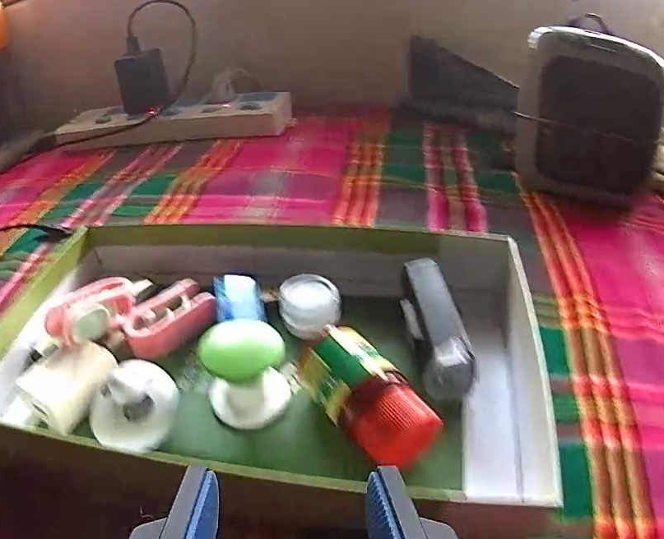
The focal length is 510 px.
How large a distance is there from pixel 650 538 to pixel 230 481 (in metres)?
0.163

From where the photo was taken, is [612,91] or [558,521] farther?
[612,91]

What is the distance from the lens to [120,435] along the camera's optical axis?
0.177 m

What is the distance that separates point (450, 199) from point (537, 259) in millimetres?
88

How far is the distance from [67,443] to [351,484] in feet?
0.325

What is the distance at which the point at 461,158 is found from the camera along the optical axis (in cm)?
42.7

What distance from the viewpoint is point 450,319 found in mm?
208

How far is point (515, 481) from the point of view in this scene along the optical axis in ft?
0.571

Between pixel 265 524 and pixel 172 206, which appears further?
pixel 172 206

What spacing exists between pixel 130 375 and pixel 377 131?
0.365 meters

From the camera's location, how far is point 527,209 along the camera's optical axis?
0.355 metres

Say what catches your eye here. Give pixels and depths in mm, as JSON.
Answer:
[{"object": "red cap", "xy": [395, 426], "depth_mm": 166}, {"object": "black charger", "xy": [141, 83], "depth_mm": 482}, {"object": "white power strip", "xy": [180, 120], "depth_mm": 475}]

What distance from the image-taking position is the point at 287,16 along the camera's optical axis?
0.510m

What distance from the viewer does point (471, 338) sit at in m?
0.238

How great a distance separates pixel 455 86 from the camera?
49.6 cm

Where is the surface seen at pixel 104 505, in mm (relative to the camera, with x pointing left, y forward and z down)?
(89, 168, 90)

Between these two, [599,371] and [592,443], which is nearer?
[592,443]

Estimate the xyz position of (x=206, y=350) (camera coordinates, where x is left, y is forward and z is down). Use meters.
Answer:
(0.048, 0.191, 0.031)
